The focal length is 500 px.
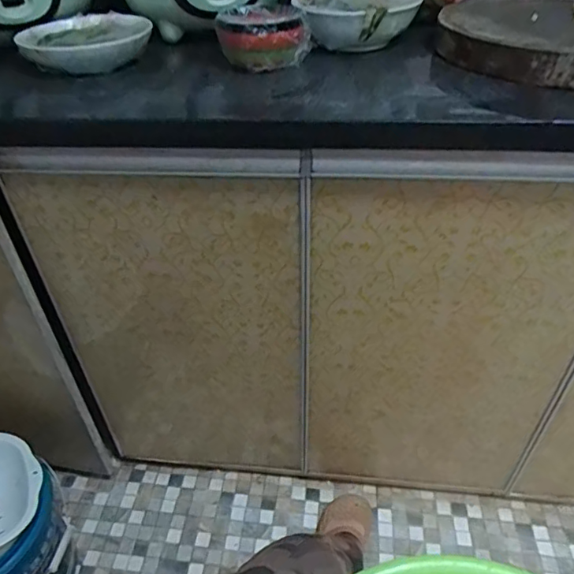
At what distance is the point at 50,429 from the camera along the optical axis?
1.048m

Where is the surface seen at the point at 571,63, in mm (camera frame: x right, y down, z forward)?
(305, -240, 559)

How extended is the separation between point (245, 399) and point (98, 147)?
1.684 feet

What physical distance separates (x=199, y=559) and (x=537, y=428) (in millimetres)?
672

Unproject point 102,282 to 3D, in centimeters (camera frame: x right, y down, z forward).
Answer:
(-28.9, -0.7, 77.4)

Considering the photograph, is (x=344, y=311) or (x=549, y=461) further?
(x=549, y=461)

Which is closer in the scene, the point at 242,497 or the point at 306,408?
the point at 306,408

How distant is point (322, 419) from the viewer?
916mm

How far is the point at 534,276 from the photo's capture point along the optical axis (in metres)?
0.668

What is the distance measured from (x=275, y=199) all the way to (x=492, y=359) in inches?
16.54

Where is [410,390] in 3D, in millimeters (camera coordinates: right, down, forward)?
(206, 173, 840)

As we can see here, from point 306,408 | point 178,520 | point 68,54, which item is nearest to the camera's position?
point 68,54

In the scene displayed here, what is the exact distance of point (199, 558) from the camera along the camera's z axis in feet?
3.142

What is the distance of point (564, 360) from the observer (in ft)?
2.473

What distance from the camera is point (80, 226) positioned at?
27.72 inches

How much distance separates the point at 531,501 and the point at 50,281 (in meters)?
1.008

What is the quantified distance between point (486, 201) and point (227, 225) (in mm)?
321

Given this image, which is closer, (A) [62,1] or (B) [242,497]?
(A) [62,1]

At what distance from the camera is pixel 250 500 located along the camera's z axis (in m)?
1.044

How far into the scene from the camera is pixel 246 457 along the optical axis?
107.3 centimetres

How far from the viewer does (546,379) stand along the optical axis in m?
0.786

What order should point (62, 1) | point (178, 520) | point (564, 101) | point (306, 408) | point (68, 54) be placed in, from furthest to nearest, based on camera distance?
1. point (178, 520)
2. point (306, 408)
3. point (62, 1)
4. point (68, 54)
5. point (564, 101)

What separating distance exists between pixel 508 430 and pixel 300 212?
0.568 metres
